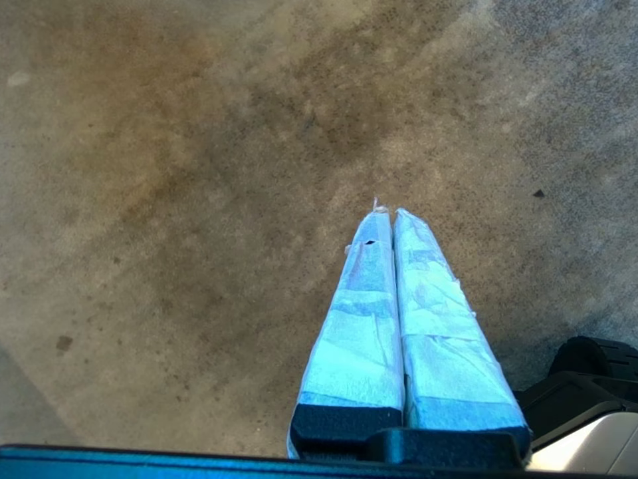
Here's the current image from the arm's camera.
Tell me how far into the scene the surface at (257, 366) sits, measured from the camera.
~0.595 m.

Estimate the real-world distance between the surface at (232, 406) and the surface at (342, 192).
~0.332 m.

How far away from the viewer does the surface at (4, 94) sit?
~0.573 m.

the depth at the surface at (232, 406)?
~0.603 m.

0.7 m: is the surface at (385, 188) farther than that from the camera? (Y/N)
N.

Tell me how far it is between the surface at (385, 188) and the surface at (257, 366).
~0.296 m.

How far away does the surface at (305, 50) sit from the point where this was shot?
~0.546 m.

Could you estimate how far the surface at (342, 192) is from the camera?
~0.563 m.

